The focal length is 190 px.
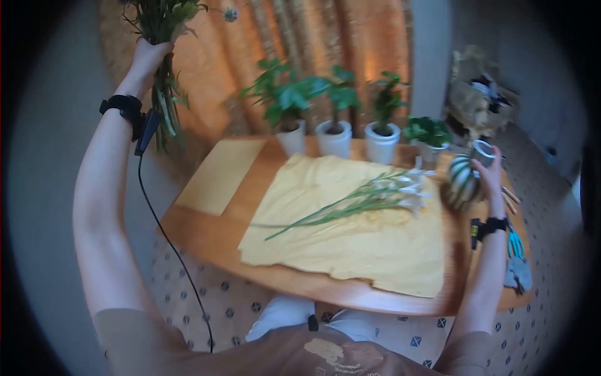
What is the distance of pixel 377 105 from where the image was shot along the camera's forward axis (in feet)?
1.606

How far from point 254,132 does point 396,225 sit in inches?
38.35

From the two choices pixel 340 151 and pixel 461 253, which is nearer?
pixel 461 253

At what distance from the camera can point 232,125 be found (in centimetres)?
103.5

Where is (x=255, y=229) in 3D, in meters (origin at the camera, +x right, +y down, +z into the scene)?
(-0.134, 0.109, 0.528)

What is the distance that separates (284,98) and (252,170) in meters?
0.336

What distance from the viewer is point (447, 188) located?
48.9 cm

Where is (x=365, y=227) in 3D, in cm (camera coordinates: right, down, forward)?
(15.6, 9.1, 46.0)

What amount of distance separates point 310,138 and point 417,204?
1.392 feet

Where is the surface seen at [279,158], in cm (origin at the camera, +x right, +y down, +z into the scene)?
(-9.3, -12.5, 74.1)

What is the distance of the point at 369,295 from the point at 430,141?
0.460m

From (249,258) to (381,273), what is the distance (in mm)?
320

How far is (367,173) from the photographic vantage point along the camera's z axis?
1.749ft

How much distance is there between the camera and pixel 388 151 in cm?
56.3

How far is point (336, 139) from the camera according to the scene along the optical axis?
598 mm

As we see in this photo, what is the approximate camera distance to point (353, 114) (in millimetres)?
1198

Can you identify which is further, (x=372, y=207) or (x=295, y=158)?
(x=295, y=158)

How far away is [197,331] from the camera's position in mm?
949

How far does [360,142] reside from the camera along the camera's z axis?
638 mm

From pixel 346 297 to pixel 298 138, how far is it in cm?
49.4
